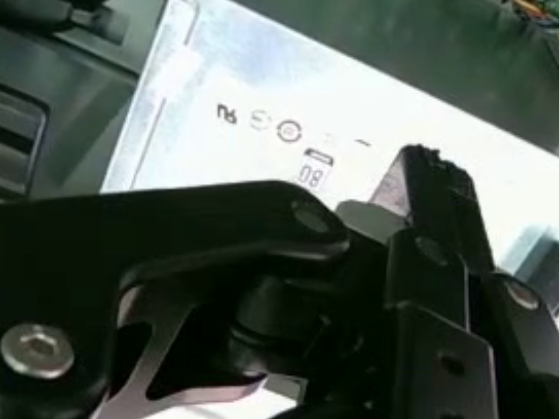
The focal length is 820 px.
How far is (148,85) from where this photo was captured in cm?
21.9

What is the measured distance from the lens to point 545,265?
0.226m

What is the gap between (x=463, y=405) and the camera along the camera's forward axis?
0.082 m

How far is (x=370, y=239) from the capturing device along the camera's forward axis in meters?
0.123

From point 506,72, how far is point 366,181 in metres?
0.072

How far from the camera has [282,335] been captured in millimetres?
113

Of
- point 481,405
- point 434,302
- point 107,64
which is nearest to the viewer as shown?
point 481,405

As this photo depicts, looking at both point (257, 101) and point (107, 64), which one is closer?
point (257, 101)

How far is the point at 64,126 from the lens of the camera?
1.042 feet

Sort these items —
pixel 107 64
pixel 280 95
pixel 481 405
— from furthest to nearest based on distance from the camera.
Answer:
pixel 107 64, pixel 280 95, pixel 481 405

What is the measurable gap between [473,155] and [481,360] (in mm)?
132

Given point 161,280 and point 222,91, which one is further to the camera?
point 222,91

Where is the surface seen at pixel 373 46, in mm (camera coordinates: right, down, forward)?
(26, -45, 223)

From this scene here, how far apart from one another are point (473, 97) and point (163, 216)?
0.473ft

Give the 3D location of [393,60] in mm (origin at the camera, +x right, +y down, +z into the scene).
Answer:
(31, -40, 221)

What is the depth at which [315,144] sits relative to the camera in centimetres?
22.1

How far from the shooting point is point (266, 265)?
109 mm

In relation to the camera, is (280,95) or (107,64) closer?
(280,95)

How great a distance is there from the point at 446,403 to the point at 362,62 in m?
0.140

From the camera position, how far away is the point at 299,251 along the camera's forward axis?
110 mm

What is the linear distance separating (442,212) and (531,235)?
9.8 cm

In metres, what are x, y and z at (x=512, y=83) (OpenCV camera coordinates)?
(0.074, -0.040, 0.255)
